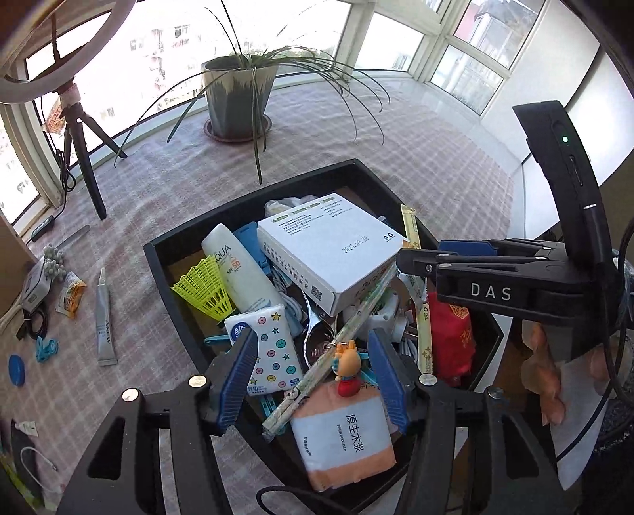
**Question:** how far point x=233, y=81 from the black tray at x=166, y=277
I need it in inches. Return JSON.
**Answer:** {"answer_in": 11.6}

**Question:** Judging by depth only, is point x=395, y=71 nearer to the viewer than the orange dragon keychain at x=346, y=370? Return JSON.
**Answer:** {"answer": false}

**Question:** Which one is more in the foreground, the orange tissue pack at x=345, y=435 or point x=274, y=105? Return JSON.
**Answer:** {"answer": "orange tissue pack at x=345, y=435"}

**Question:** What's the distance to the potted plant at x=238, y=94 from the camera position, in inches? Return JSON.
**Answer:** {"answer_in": 11.6}

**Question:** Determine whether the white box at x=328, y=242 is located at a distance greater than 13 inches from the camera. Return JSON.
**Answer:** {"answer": false}

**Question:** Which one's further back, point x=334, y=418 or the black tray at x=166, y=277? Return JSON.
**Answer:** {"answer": "black tray at x=166, y=277"}

